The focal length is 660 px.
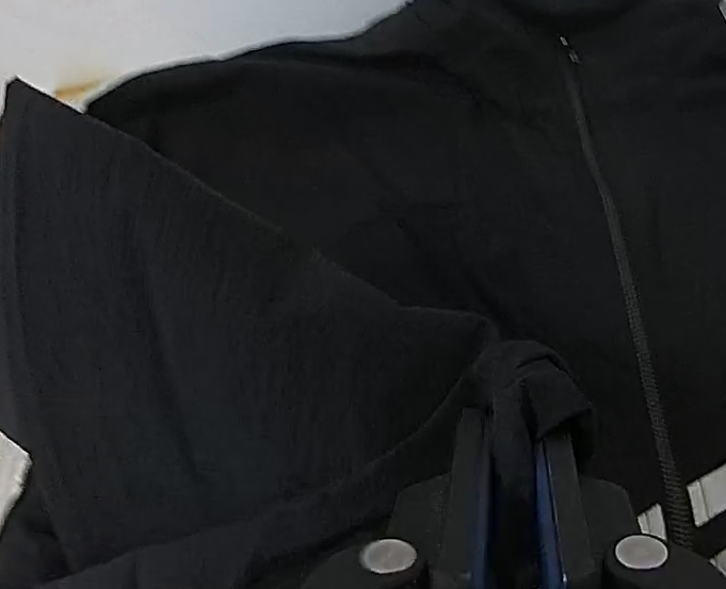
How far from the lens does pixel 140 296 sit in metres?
0.173

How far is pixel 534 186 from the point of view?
0.318 m

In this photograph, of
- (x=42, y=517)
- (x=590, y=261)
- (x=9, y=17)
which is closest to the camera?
(x=42, y=517)

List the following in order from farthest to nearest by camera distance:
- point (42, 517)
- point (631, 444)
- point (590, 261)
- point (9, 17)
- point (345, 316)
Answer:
point (9, 17) > point (590, 261) > point (631, 444) > point (42, 517) > point (345, 316)

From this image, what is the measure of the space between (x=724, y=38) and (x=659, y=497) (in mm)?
294

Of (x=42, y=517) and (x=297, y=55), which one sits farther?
(x=297, y=55)

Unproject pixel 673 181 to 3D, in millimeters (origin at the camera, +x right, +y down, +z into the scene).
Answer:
(159, -58, 311)

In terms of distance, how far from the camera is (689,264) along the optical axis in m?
0.279

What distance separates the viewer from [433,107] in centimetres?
35.5

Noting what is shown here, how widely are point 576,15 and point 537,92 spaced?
0.066 metres

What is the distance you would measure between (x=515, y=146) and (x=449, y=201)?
2.27 inches

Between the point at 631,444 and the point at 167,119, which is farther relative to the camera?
the point at 167,119

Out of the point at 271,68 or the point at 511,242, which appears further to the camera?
the point at 271,68

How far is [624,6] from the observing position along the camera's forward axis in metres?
0.367

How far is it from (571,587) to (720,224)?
0.281 meters

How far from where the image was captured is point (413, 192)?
0.316m

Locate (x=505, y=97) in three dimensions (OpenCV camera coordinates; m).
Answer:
(0.079, -0.113, 0.360)

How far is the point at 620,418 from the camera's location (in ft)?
0.781

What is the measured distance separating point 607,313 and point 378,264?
0.101 metres

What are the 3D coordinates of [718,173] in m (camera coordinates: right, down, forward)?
(0.187, -0.065, 0.311)

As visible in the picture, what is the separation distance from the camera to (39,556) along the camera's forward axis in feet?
0.639

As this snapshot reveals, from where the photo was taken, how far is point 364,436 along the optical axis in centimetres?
14.9

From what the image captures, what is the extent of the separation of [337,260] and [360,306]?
0.428 ft
